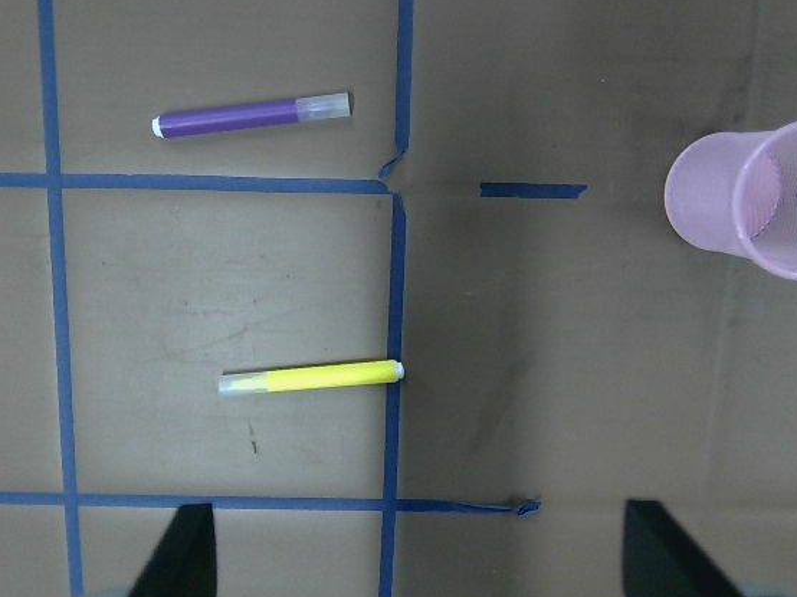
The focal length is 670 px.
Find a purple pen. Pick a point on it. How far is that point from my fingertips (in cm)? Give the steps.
Where the fingertips would meet: at (421, 509), depth ≈ 16.0 cm
Purple pen: at (173, 124), depth ≈ 44.6 cm
Ahead = object depth - fingertip depth = 44.6 - 16.0 = 28.6 cm
Right of the fingertips ≈ -14.6 cm
Down from the fingertips ≈ -15.5 cm
Total distance = √(ahead² + right² + down²) = √(28.6² + (-14.6)² + (-15.5)²) = 35.7 cm
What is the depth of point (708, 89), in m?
0.455
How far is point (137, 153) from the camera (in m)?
0.459
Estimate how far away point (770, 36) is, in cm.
45.0
